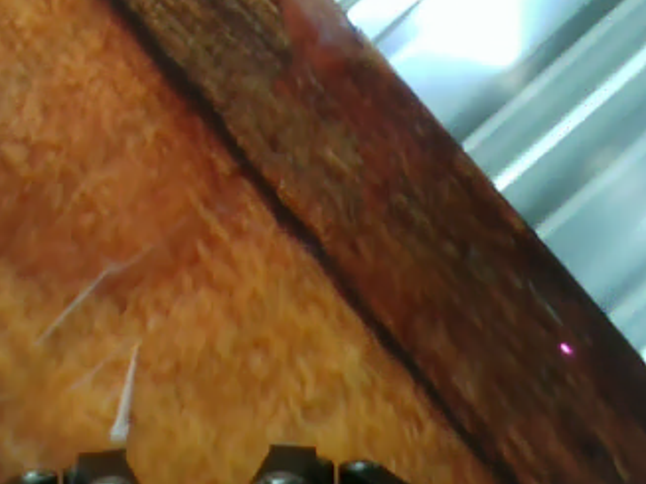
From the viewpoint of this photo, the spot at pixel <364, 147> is 0.316 m away.
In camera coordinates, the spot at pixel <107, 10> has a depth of 0.305 m.
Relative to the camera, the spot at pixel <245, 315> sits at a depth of 0.314 m.
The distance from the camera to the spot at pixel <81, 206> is 0.307 m.
